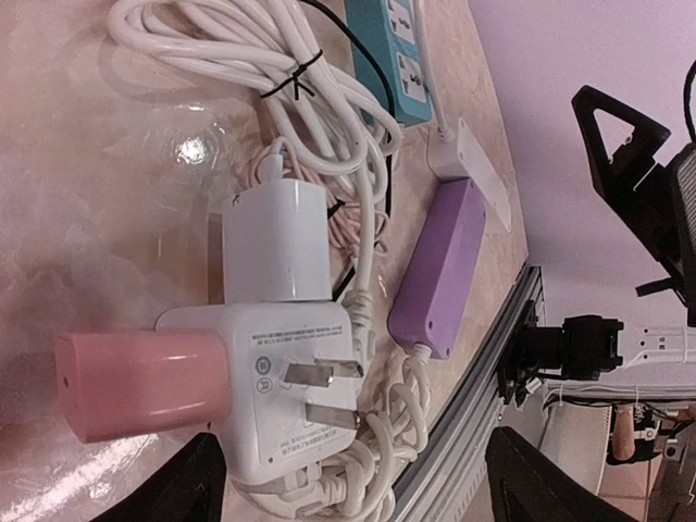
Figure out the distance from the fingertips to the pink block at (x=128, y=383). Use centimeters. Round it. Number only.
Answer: 6
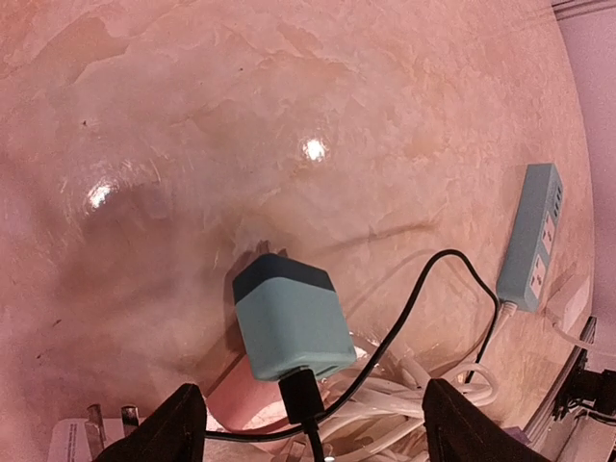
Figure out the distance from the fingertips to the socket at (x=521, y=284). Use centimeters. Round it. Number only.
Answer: 25
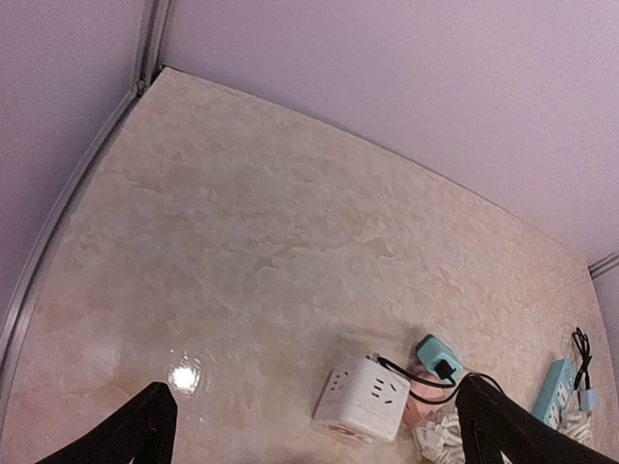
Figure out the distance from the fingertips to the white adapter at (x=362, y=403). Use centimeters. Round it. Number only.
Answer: 17
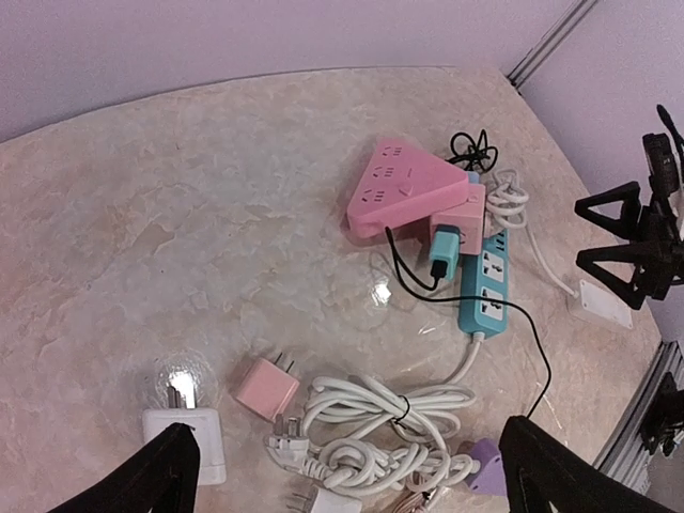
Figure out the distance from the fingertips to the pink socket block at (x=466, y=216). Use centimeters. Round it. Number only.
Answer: 33
